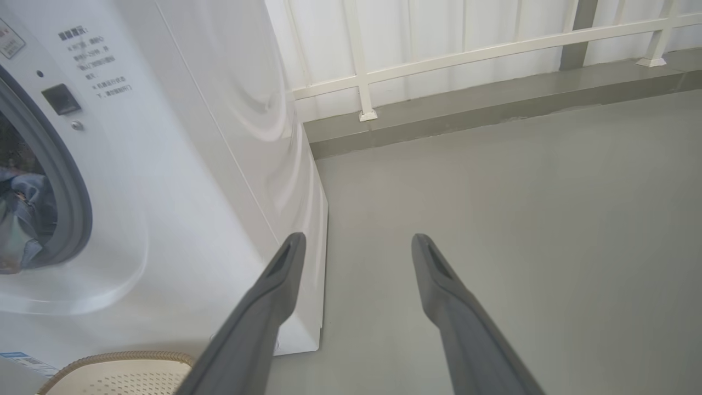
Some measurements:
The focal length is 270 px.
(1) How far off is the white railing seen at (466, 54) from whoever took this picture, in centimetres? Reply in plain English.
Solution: From the lens, the white railing seen at (466, 54) is about 101.7 cm away.
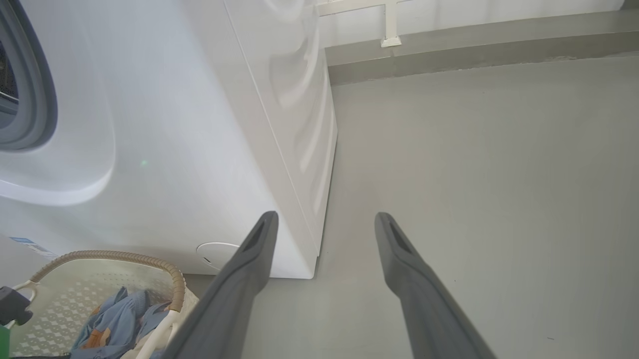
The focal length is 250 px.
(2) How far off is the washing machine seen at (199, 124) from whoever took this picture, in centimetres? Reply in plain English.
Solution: From the lens, the washing machine seen at (199, 124) is about 19.4 cm away.
